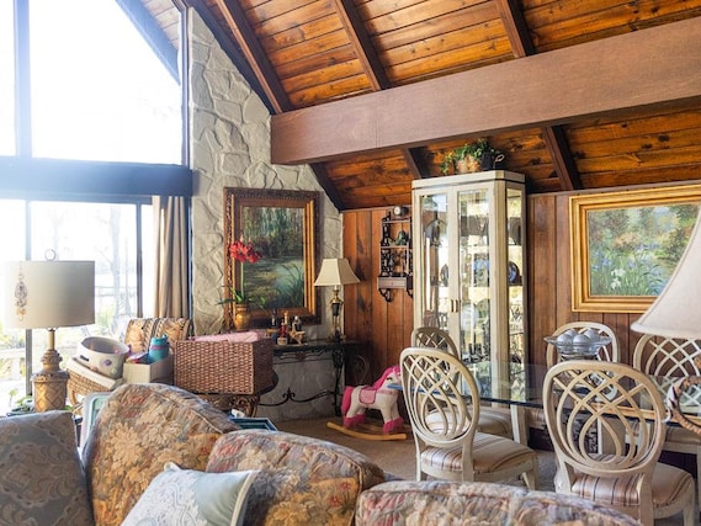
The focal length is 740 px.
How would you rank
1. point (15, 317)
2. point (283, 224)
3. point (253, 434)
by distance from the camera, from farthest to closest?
point (283, 224) > point (15, 317) > point (253, 434)

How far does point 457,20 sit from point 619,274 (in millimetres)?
2051

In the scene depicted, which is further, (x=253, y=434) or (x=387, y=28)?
(x=387, y=28)

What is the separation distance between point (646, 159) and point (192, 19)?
381cm

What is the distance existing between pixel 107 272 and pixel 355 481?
4565mm

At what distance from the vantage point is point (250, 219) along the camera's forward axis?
6.45 metres

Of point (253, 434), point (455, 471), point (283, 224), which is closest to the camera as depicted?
point (253, 434)

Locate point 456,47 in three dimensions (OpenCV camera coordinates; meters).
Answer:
(0.71, -1.44, 4.96)

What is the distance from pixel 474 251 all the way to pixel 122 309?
9.38 feet

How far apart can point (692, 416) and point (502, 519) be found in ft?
6.41

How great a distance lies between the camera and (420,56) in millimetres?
5180

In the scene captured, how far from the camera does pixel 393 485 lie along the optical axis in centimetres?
178

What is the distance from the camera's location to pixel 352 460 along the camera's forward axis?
6.20ft

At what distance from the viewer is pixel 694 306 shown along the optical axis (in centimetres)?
134

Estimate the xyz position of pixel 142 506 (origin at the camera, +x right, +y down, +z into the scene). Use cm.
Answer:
(-58, 68, 204)

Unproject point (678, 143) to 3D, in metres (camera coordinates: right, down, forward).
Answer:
(2.04, -0.74, 4.62)

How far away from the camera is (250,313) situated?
249 inches

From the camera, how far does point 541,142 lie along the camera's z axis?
17.0 ft

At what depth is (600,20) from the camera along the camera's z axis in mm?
4234

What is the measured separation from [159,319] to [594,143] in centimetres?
351

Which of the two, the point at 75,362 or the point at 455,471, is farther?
the point at 75,362

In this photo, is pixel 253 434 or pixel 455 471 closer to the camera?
pixel 253 434

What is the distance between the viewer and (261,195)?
21.3ft
